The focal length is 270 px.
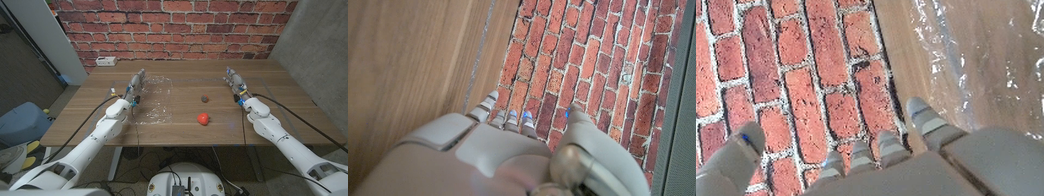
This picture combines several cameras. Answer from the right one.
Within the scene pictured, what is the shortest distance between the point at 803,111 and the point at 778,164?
110 millimetres

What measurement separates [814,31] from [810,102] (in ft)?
0.435

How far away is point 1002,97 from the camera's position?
0.213 meters

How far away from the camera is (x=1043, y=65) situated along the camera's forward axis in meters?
0.170

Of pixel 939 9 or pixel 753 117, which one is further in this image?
pixel 753 117

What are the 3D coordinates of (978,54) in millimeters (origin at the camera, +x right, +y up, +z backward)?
(80, 30, -231)

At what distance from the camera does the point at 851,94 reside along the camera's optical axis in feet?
1.756

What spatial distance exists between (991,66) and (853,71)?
1.136 ft

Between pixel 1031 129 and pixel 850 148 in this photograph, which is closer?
pixel 1031 129

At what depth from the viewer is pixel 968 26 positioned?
23.4cm

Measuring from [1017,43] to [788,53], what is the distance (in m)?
0.435

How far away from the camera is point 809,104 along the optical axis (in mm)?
527

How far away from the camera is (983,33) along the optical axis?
0.218 meters

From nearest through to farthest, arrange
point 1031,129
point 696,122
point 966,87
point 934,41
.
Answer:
point 1031,129 < point 966,87 < point 934,41 < point 696,122

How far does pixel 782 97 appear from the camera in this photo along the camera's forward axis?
1.725ft

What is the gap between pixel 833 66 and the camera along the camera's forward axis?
1.765 feet

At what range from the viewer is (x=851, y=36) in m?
0.547

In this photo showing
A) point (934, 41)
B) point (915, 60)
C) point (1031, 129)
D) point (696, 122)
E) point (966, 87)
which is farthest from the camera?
point (696, 122)

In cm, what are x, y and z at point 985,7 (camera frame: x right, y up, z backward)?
(7.5, 5.6, -20.7)

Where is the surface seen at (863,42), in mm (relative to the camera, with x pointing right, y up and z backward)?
(-18, 100, -547)

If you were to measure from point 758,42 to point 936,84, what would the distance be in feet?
1.249

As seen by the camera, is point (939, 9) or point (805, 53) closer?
point (939, 9)

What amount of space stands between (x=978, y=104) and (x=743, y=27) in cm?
47.7
